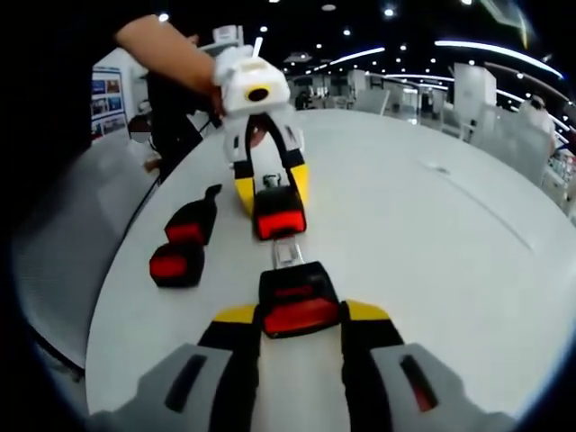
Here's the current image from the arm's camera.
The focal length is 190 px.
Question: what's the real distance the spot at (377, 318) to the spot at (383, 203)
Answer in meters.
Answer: 0.178 m

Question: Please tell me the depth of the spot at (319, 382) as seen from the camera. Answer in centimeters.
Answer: 8.4 cm

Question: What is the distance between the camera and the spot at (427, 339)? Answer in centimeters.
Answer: 9.0 cm

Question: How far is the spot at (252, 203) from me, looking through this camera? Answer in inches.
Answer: 8.3 in

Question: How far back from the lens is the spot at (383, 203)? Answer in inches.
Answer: 8.9 in

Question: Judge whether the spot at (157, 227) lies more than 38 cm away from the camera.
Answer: no

